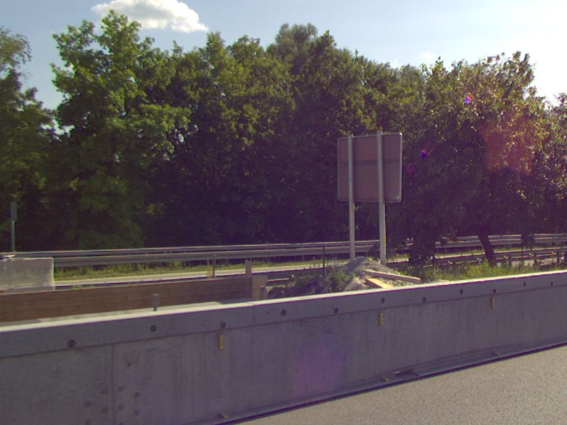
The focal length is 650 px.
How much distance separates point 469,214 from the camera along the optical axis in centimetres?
1695

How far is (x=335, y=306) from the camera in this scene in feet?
36.7

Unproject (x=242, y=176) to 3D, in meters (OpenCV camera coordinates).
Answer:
(-2.21, -2.01, 37.59)

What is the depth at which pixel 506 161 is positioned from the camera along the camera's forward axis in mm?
15537

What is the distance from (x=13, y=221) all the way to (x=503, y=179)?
21.2 metres

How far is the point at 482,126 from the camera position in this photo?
49.2ft

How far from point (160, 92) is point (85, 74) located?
481 cm

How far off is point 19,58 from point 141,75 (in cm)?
504

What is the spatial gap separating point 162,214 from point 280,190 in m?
6.02

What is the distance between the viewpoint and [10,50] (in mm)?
28600

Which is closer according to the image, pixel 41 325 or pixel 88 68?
pixel 41 325

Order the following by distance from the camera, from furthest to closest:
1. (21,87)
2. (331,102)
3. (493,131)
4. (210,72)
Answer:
(331,102) > (210,72) > (21,87) > (493,131)

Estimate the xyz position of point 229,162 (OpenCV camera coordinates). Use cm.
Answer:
(-259, -242, 3317)

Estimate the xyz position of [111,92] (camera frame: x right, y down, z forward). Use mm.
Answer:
(-7169, -4939, 28747)

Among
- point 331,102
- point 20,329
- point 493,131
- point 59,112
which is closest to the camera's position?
point 20,329

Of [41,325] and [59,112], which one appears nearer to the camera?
[41,325]

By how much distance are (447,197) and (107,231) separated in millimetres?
18671

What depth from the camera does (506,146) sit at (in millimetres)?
15639

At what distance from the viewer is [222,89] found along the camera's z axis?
33217 mm

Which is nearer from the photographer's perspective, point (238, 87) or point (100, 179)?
point (100, 179)

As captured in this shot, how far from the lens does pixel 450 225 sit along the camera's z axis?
16.7 m

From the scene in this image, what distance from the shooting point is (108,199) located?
3010cm

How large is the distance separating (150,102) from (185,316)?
25.7 meters
